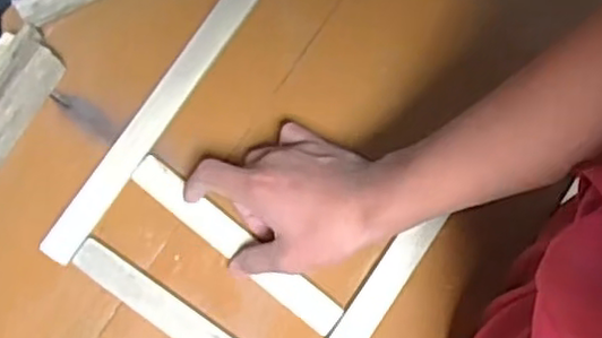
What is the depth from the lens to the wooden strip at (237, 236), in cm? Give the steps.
Opposite edges: (138, 165), (334, 324)
Real size across the view ≈ 20.4 cm
Apparent size = √((334 - 138)² + (324 - 165)²) = 252 px
Focal length ≈ 760 px
Distance from the camera = focal length × real size / apparent size = 760 × 20.4 / 252 = 61.5 cm
